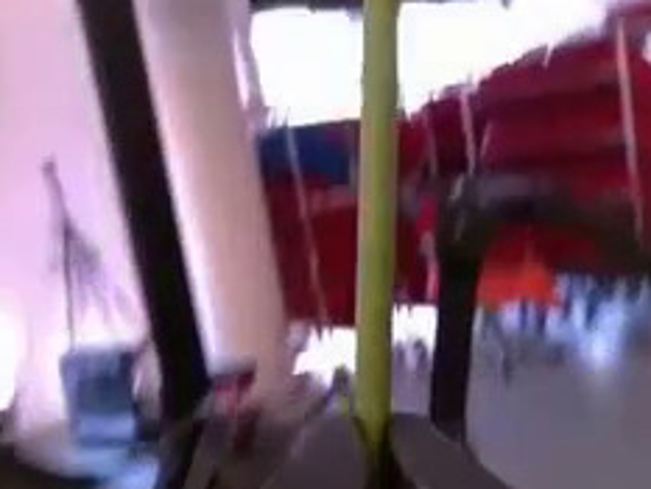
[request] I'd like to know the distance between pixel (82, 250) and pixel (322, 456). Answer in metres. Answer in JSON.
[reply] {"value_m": 5.23}
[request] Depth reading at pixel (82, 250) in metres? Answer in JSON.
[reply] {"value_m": 5.13}
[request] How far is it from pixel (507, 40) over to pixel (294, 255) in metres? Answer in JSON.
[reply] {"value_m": 1.86}
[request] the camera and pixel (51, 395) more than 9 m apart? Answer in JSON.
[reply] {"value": false}
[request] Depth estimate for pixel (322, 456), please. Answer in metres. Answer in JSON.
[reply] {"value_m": 0.09}
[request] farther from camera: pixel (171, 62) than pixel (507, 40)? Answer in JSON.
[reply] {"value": false}
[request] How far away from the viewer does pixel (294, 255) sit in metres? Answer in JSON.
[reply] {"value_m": 5.28}
